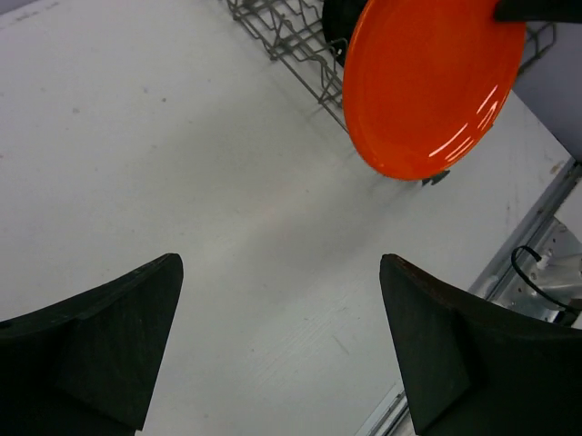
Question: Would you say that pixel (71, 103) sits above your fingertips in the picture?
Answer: Yes

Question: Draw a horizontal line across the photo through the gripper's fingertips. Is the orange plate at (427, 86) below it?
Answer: No

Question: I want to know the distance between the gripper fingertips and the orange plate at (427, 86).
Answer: About 19.0 cm

